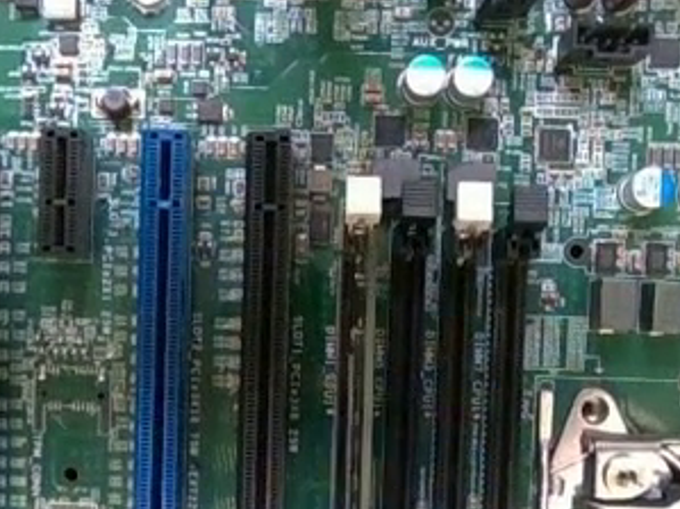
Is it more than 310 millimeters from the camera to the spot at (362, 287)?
no
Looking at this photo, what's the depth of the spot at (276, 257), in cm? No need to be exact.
~18 centimeters
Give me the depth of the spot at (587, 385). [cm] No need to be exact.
~18 centimeters
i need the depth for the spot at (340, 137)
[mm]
~187 millimeters
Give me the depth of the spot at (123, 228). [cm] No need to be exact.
~18 centimeters
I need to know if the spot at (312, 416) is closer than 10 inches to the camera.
yes
